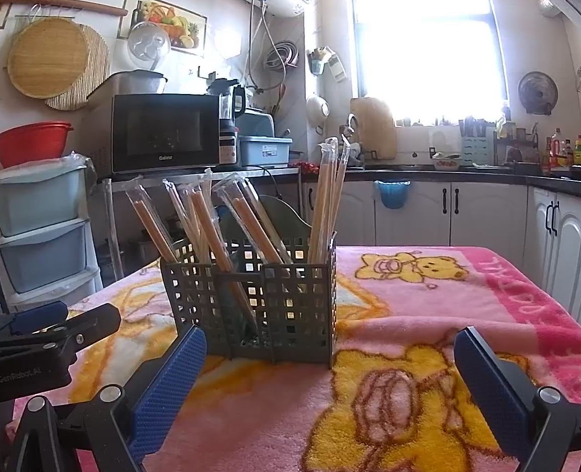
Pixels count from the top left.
Of pixel x=545, y=376 and pixel x=522, y=49, the one nearer the lens is pixel x=545, y=376.
The vector from pixel x=494, y=147 to pixel x=270, y=168 has a length of 1.4 meters.
The distance of pixel x=201, y=374 from pixel x=522, y=49 is about 2.4 meters.
The picture puts pixel x=301, y=33 at a depth of 1.9 meters.
